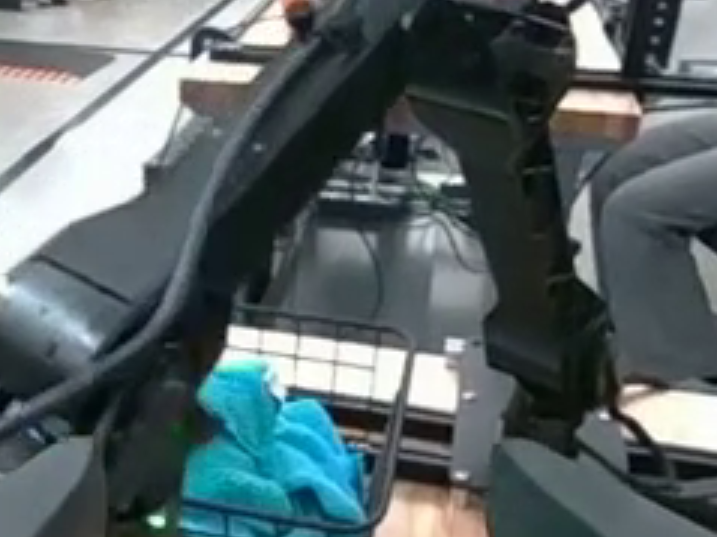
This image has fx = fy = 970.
<question>Point column 394, row 310: how much farther than point column 136, row 517?
A) 434.7 centimeters
B) 883.1 centimeters
C) 214.0 centimeters
D) 105.3 centimeters</question>
<answer>C) 214.0 centimeters</answer>
<question>Of point column 229, row 472 and point column 184, row 172, which has the smaller depth?
A) point column 184, row 172
B) point column 229, row 472</question>
<answer>A) point column 184, row 172</answer>
<question>What is the distance between point column 556, row 313 and point column 301, row 43, measured point to point?
A) 29.4 centimeters
B) 81.3 centimeters
C) 48.9 centimeters</question>
<answer>A) 29.4 centimeters</answer>
<question>In the actual world, point column 136, row 517 is how far from point column 394, row 310?
A) 426.8 centimeters
B) 214.6 centimeters</question>
<answer>B) 214.6 centimeters</answer>
<question>From the camera, how far is point column 556, row 313?
A) 63.1 centimeters
B) 130.2 centimeters</question>
<answer>A) 63.1 centimeters</answer>
<question>Given 90 centimeters, is point column 448, row 463 nearer the camera than that?
A) No
B) Yes</question>
<answer>B) Yes</answer>
<question>In this picture, how far from the camera is point column 301, row 43?
A) 40.5 centimeters
B) 143.8 centimeters
C) 61.8 centimeters
D) 94.3 centimeters</question>
<answer>A) 40.5 centimeters</answer>
<question>Tell me how far it is between point column 229, row 472 and point column 448, row 463.
A) 23.4 centimeters
B) 12.4 centimeters</question>
<answer>A) 23.4 centimeters</answer>
